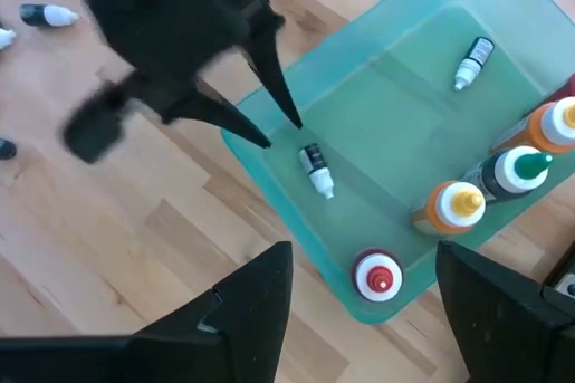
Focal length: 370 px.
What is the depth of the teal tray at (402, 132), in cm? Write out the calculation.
Physical span ~ 31.8 cm
Opposite edges: (289, 228), (572, 23)
Apparent span = sqrt((572 - 289)**2 + (228 - 23)**2) = 349 px
Distance = focal length * physical span / apparent span = 370 * 31.8 / 349 = 33.7 cm
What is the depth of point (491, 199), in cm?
25.3
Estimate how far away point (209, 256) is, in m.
0.320
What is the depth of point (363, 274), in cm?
22.1
